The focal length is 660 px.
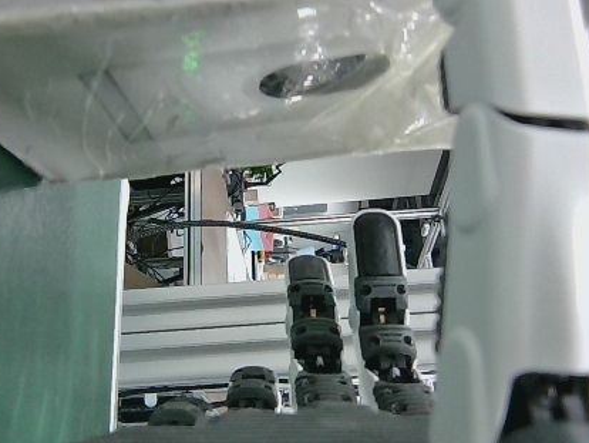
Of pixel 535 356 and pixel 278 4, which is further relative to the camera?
pixel 278 4

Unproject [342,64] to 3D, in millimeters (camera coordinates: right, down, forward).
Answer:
(10, -34, 147)

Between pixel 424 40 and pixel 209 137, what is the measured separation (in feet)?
0.214

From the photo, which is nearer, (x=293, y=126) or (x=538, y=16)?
(x=538, y=16)

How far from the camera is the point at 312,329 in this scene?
22.4 centimetres

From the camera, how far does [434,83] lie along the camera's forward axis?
6.22 inches

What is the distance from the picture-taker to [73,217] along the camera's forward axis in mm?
249

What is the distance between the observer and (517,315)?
0.069 meters

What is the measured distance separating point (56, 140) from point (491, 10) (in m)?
0.129

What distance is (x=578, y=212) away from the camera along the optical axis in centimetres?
7.2

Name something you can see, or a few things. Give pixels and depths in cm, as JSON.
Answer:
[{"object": "box", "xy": [225, 13], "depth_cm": 12.8}]

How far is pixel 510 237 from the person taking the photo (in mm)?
71

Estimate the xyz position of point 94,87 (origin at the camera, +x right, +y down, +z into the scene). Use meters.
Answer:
(-0.046, -0.031, 0.151)

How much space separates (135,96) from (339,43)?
0.050m

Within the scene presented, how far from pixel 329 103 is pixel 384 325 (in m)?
0.087

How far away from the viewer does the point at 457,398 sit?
0.072m

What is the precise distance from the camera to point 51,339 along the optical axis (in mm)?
219

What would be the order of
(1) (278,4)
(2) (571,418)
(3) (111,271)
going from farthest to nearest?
(3) (111,271) > (1) (278,4) > (2) (571,418)
